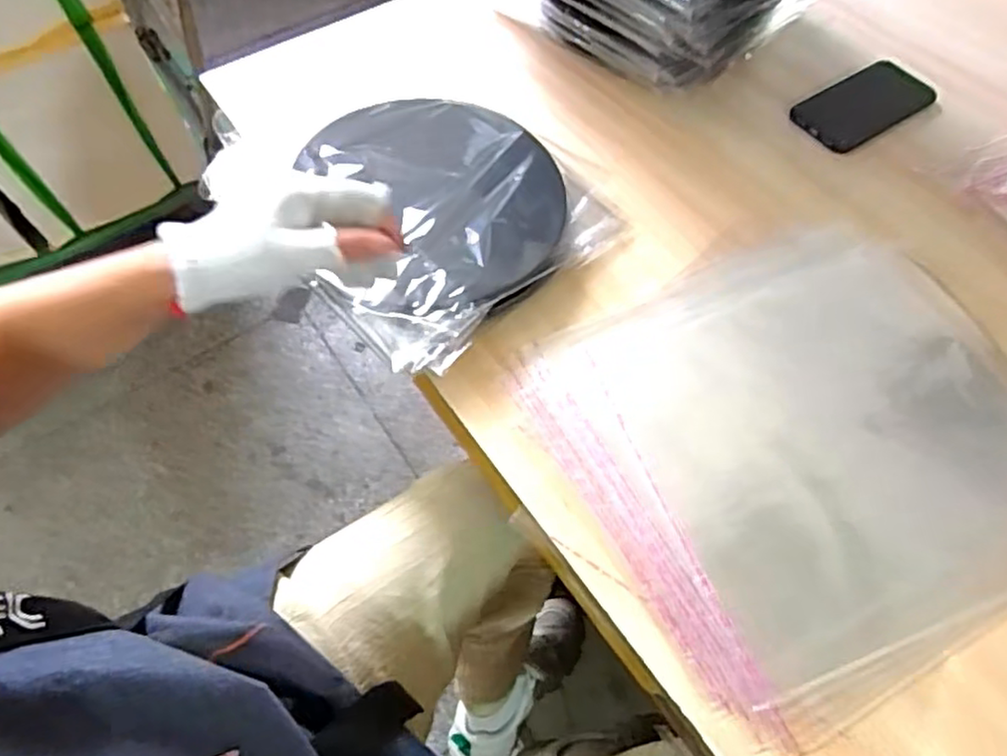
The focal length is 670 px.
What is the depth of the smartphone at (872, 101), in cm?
70.6
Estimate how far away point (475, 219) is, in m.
0.579
